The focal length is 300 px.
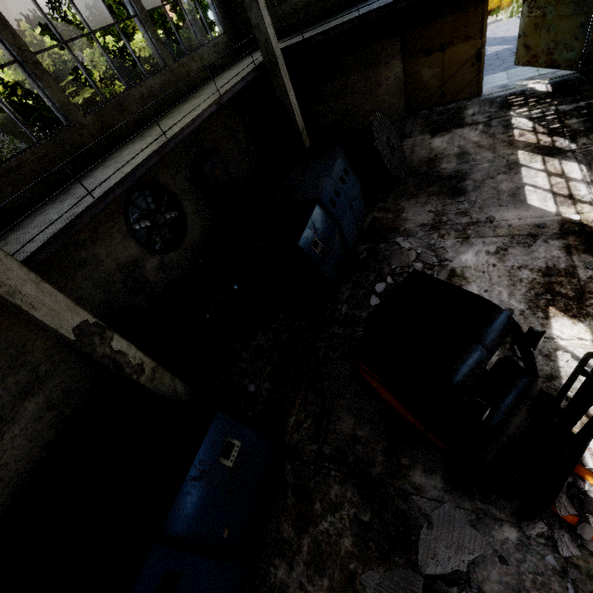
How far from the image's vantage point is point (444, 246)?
713cm

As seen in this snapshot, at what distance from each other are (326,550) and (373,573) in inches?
26.3

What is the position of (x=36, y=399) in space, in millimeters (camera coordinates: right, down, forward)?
(-5848, 2325, 6672)

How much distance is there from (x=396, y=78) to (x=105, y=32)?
42.0ft

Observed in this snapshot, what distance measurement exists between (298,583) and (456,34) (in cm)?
1564

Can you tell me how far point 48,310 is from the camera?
14.2ft

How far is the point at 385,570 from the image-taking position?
386 cm

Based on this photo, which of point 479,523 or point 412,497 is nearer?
point 479,523

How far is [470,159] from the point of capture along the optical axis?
9.05 metres

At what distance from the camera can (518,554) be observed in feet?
11.7

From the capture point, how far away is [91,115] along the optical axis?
7.51 m

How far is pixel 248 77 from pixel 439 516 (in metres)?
11.6

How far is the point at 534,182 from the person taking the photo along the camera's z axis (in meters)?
7.48

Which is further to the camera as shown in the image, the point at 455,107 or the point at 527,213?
the point at 455,107

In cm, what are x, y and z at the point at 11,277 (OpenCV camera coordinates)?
(-381, -25, 396)

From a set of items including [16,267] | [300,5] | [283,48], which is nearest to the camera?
[16,267]

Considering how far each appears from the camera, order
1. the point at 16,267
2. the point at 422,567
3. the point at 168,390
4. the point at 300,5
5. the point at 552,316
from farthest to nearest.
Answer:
the point at 300,5
the point at 168,390
the point at 552,316
the point at 16,267
the point at 422,567

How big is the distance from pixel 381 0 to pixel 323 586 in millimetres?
14152

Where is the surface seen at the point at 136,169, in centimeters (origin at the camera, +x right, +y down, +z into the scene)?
(-323, -257, 599)

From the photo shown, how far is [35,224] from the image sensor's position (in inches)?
223

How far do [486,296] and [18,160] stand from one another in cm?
1011

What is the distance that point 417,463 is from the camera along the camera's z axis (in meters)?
4.49

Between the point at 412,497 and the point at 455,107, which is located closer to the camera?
the point at 412,497
